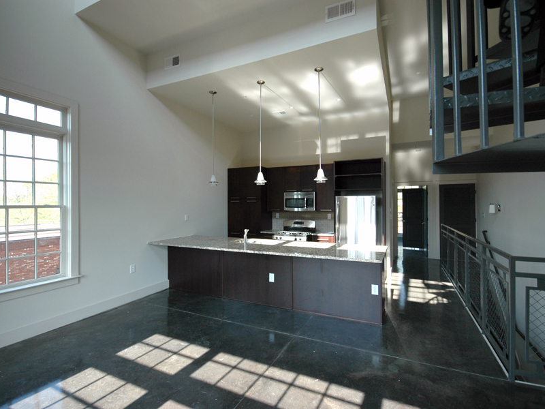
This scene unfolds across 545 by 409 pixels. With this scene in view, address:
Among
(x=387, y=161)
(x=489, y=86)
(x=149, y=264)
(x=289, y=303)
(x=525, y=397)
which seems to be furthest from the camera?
(x=387, y=161)

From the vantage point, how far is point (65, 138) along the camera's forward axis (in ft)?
11.3

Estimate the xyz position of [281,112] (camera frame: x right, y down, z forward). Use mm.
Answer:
(191, -1853, 5555)

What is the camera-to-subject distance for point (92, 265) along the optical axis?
3.65 metres

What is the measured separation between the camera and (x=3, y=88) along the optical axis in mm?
2893

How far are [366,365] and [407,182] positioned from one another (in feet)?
20.2

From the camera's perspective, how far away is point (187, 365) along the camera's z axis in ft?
8.03

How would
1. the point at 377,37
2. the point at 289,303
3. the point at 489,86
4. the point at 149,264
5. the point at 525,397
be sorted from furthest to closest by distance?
the point at 149,264 > the point at 289,303 > the point at 377,37 > the point at 525,397 > the point at 489,86

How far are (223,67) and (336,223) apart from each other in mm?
3379

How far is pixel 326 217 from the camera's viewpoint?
19.8 feet

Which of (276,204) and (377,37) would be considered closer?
(377,37)

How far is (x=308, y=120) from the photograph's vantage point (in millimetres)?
6156

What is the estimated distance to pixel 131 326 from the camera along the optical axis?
3.28m

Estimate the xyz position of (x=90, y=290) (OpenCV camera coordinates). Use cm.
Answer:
(-233, 110, 361)

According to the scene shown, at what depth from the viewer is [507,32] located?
1188mm

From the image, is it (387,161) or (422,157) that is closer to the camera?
(387,161)

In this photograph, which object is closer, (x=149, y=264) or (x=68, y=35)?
(x=68, y=35)

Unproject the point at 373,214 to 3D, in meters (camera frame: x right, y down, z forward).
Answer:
(1.86, 0.18, 5.03)

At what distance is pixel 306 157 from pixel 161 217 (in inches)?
132

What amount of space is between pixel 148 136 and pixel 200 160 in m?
1.20

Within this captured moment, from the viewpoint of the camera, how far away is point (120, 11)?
336cm

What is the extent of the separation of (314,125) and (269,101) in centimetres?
164

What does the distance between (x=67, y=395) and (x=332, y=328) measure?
245 centimetres
